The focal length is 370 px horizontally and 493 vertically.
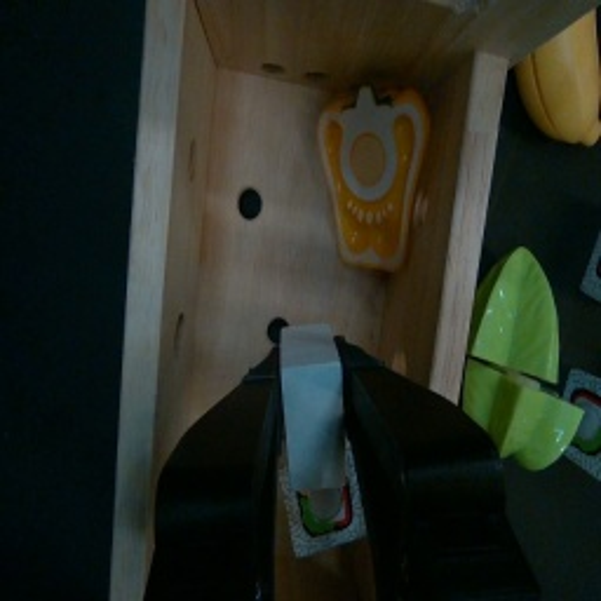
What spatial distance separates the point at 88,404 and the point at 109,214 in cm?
7.3

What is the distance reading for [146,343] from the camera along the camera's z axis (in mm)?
105

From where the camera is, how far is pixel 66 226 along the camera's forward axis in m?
0.174

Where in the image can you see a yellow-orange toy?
(369, 172)

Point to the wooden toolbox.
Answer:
(196, 285)

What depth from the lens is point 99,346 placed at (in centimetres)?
18.2

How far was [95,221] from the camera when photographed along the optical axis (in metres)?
0.175

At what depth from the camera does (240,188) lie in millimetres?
164

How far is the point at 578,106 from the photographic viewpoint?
166 millimetres

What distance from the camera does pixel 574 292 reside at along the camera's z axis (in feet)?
0.651

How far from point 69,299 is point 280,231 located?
10.7 centimetres

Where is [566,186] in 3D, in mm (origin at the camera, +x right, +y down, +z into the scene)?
(139, -46, 191)

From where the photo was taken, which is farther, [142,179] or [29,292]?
[29,292]

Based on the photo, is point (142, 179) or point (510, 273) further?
point (510, 273)

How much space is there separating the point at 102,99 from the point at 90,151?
1.9cm

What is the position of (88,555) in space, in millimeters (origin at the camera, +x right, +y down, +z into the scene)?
(-114, 101, 194)

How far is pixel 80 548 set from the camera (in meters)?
0.194

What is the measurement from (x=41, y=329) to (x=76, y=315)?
0.058 feet
